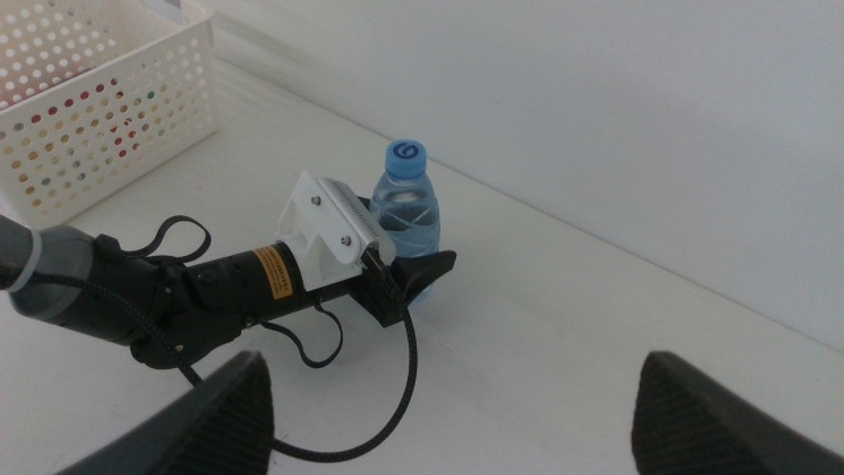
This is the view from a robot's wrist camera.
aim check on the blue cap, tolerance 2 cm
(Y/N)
N
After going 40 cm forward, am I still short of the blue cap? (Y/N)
N
